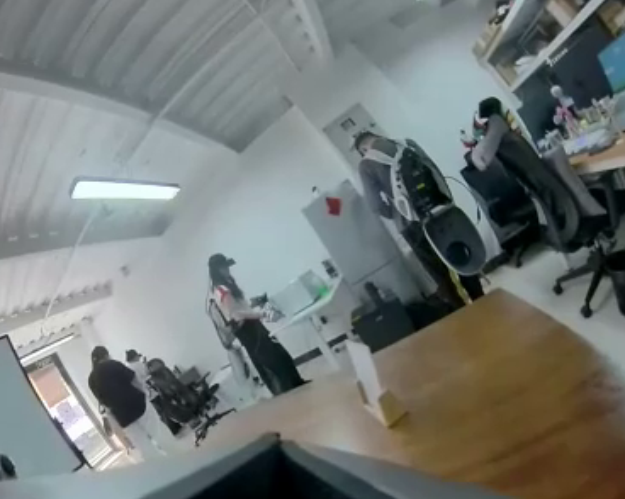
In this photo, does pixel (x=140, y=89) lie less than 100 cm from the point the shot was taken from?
No
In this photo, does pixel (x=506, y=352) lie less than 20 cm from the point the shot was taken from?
No
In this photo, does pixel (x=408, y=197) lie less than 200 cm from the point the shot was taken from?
Yes
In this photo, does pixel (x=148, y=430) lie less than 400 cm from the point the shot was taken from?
Yes
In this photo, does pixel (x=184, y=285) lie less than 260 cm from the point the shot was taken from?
No
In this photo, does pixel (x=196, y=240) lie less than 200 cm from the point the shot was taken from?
No
